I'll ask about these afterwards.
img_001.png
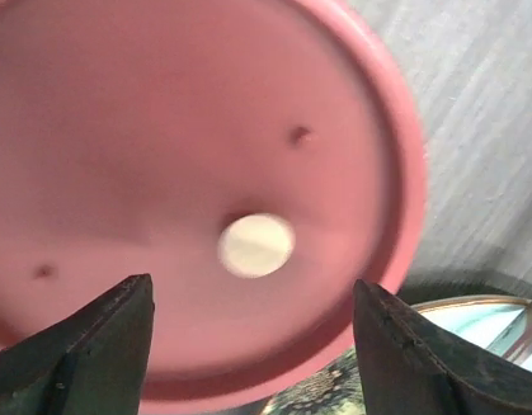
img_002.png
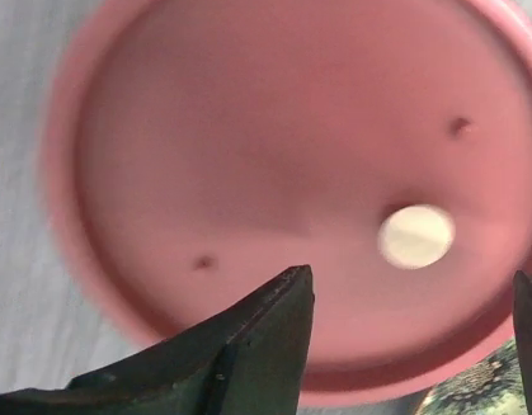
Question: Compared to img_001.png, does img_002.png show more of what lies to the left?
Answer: yes

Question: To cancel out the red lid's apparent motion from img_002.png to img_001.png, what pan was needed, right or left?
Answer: left

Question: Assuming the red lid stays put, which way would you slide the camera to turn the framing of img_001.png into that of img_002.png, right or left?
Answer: left

